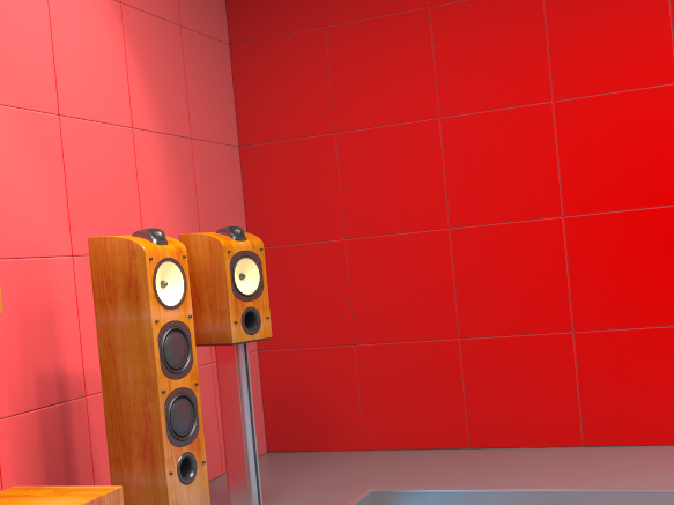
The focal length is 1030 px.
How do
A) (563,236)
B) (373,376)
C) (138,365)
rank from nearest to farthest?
1. (138,365)
2. (563,236)
3. (373,376)

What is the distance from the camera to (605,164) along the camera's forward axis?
14.5ft

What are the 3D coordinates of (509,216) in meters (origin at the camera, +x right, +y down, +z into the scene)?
(0.76, -0.16, 4.57)

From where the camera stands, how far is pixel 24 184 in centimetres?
336

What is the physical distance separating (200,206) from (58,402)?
1.38m

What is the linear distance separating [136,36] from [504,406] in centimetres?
225

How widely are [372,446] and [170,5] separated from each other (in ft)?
7.23

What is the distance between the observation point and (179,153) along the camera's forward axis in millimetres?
4415

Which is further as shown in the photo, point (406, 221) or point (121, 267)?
point (406, 221)

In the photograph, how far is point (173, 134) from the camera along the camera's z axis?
4.38 meters

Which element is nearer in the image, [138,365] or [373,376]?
[138,365]

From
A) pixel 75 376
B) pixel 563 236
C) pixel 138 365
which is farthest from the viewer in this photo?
pixel 563 236

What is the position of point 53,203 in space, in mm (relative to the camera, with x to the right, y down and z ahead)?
(-979, -168, 3505)

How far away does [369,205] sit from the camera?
478cm

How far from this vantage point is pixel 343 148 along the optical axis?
4820mm

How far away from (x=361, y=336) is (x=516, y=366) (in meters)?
0.73

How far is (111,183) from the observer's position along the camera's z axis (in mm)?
3872

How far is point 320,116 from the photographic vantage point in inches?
191

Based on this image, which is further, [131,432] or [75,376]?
[75,376]

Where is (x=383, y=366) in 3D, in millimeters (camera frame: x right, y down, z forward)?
(214, 533, 4775)

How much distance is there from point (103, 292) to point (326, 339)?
6.11ft

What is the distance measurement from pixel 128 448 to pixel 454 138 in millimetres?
2216

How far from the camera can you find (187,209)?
444 cm
